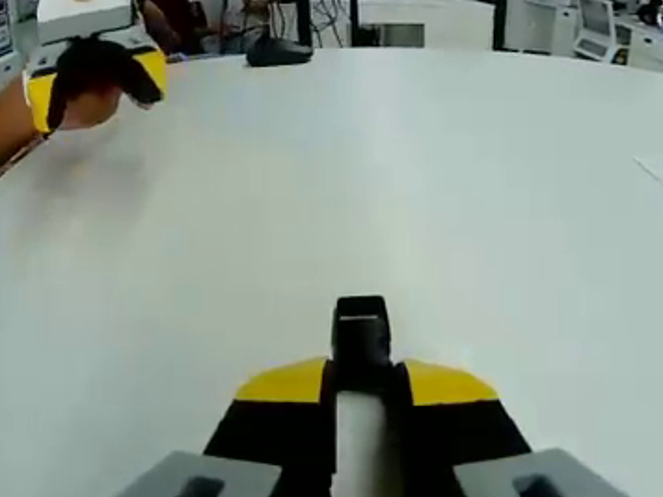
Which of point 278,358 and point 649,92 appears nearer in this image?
point 278,358

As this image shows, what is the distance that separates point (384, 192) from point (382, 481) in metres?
0.164

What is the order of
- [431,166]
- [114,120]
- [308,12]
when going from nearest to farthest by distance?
1. [431,166]
2. [114,120]
3. [308,12]

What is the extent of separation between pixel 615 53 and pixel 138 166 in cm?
305.1

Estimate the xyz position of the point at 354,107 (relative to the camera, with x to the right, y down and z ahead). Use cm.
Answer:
(2.1, -13.2, 34.8)

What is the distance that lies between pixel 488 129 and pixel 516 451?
0.286 m

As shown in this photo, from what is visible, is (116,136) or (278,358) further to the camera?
(116,136)

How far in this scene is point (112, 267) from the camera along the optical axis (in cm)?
18.7

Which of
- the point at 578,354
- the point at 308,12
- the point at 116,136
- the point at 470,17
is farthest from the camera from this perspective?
the point at 470,17

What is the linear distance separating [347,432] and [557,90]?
45.6cm

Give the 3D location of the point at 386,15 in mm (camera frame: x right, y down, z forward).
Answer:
(265, -1188, 1731)

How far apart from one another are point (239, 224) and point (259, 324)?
0.074m

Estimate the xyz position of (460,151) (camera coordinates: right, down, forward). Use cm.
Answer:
(9.3, -6.9, 26.4)

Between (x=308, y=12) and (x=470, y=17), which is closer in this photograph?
(x=308, y=12)

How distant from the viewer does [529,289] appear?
15.6 cm

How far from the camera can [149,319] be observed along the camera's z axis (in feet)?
0.520

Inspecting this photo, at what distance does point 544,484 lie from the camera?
0.173 feet

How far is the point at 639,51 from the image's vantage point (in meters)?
1.769

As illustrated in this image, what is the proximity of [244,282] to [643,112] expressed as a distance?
0.469 m

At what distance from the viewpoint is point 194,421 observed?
121mm

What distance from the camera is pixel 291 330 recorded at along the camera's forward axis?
15.3 cm

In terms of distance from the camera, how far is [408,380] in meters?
0.104

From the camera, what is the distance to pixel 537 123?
11.95 inches
